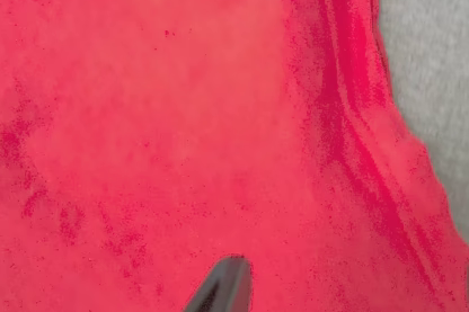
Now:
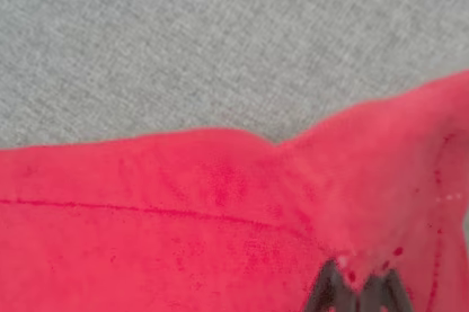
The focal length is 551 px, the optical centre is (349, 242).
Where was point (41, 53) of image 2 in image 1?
out of view
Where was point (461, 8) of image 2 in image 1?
out of view
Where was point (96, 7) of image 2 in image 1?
out of view
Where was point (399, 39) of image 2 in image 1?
out of view
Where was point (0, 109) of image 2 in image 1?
out of view
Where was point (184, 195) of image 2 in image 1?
out of view
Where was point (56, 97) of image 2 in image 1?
out of view
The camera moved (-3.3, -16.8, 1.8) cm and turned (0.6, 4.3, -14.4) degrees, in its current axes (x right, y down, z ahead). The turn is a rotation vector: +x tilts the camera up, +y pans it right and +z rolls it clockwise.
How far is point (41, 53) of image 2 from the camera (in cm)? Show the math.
In image 1: out of view, so can't triangulate
Estimated depth ≈ 16.9 cm
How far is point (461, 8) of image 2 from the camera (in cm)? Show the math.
In image 1: out of view, so can't triangulate
Estimated depth ≈ 16.9 cm
